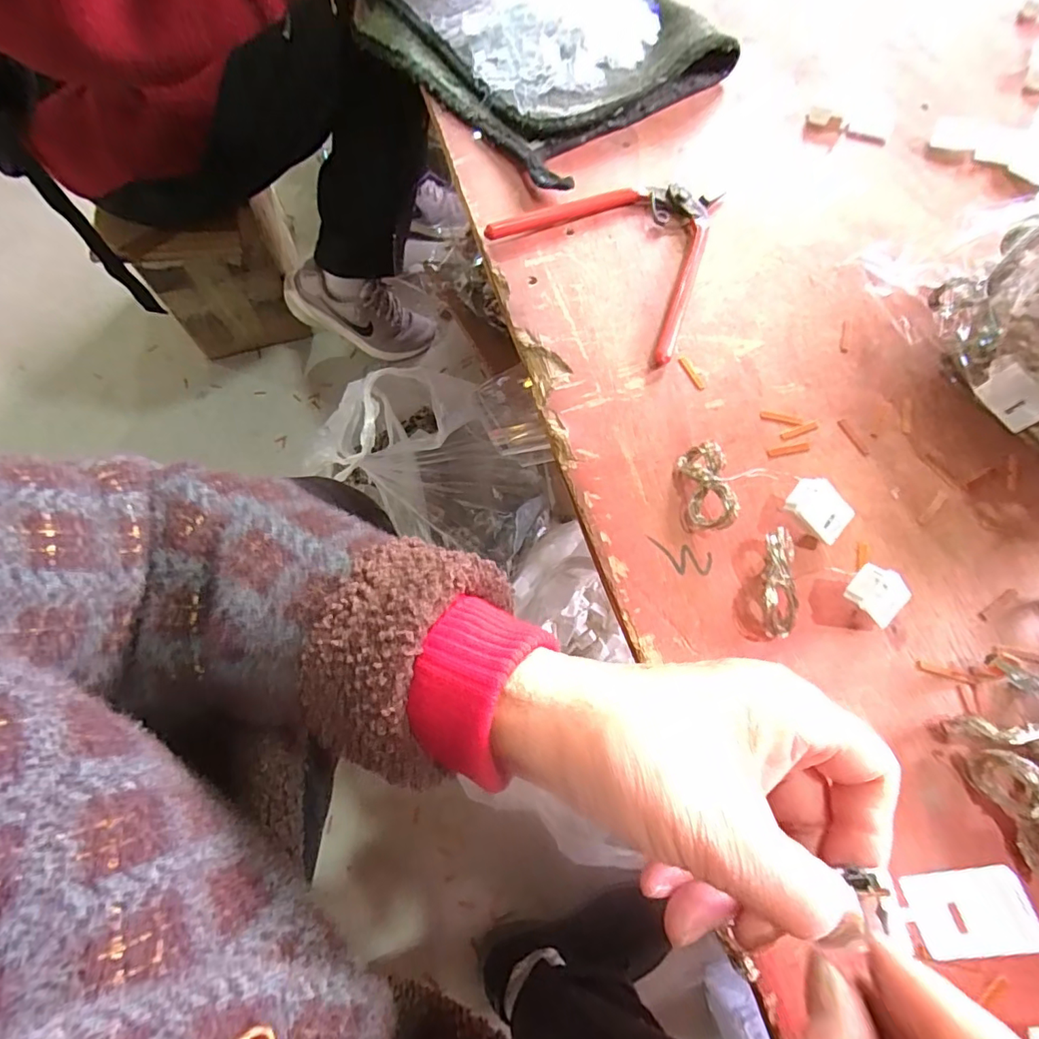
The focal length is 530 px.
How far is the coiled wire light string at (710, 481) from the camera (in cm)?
24.9
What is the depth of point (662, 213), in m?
0.314
